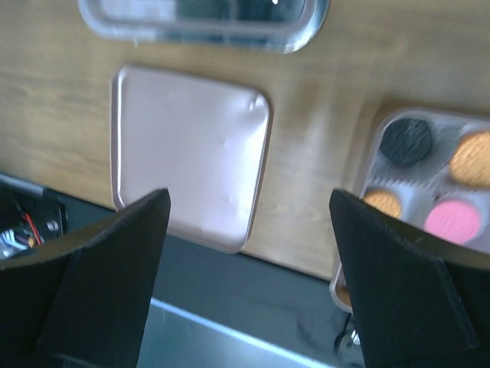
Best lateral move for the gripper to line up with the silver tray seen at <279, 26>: right.
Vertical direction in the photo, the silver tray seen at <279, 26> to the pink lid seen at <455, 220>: down.
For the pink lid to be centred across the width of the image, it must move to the left.
